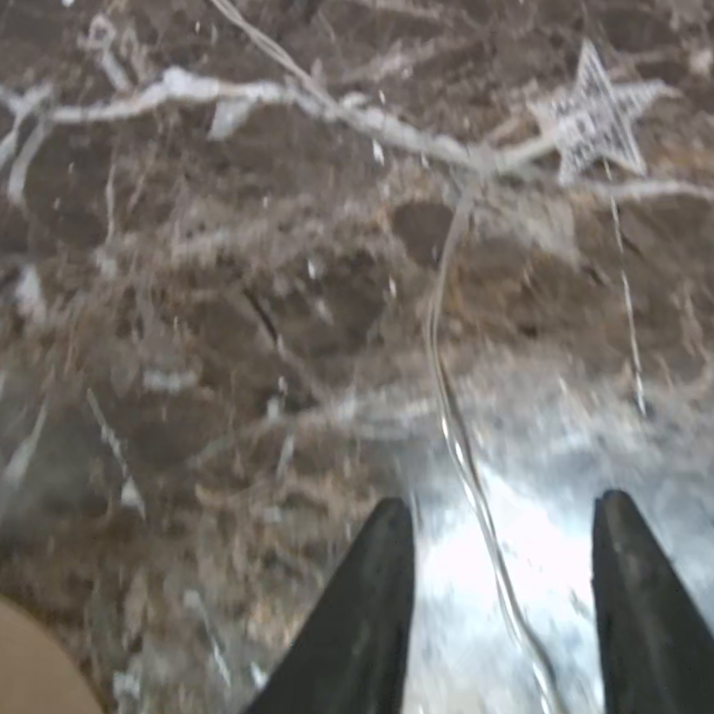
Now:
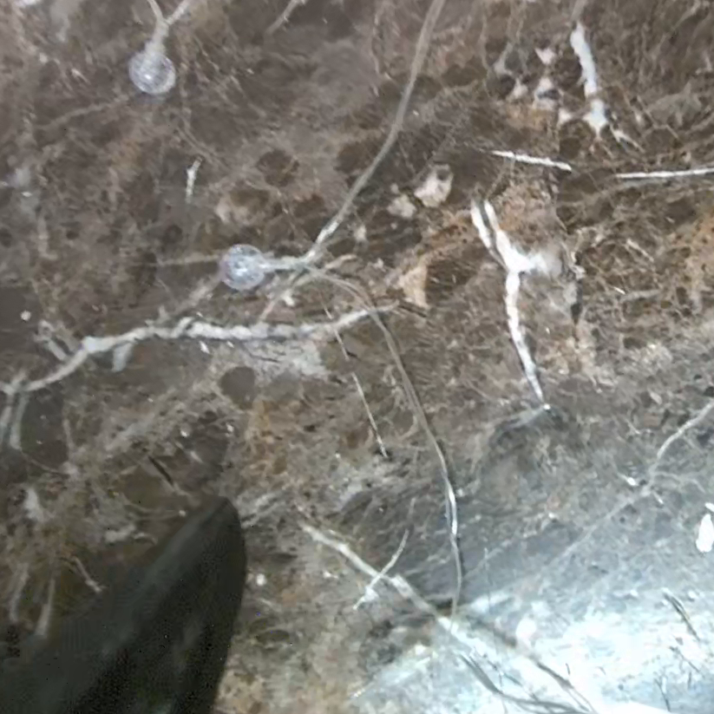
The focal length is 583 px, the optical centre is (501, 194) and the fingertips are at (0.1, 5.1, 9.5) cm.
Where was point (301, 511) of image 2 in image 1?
[481, 443]
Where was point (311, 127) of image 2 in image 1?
out of view
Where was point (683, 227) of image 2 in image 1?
out of view
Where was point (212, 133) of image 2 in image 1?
out of view
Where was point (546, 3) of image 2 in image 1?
out of view
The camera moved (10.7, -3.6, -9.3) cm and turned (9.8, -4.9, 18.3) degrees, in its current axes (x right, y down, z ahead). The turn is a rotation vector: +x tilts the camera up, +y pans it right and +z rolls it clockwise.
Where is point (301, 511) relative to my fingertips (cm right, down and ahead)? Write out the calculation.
Same point in image 1: (481, 443)
Lens distortion: small
With the camera's turn undone = (481, 443) rotated by (-9.8, 4.9, -18.3) degrees = (635, 557)
Parallax in x = 635 - 301 = 334 px
Pixels from centre = 635 - 501 = 134 px
Depth = (focal length * move right - pixels from centre * move ahead) / parallax = (583 * 10.7 - 134 * (-9.3)) / 334 = (6238.1 - (-1246.2)) / 334 = 7484.3 / 334 = 22.4 cm
Right of the camera ≈ -7.7 cm
Down from the camera ≈ 11.4 cm
From the fingertips = (right, down, depth) - fingertips = (-7.7, 11.4, 22.4) - (0.1, 5.1, 9.5) = (-7.8, 6.3, 12.9) cm
Is that point where the fingertips would close? no
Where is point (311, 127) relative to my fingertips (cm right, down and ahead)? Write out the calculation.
Same point in image 1: out of view, so can't triangulate
Depth by eye ≈ 24.0 cm
Right of the camera ≈ -7.8 cm
Down from the camera ≈ -2.6 cm
From the fingertips = (right, down, depth) - fingertips = (-7.8, -2.6, 24.0) - (0.1, 5.1, 9.5) = (-7.9, -7.7, 14.5) cm
Is that point where the fingertips would close? no
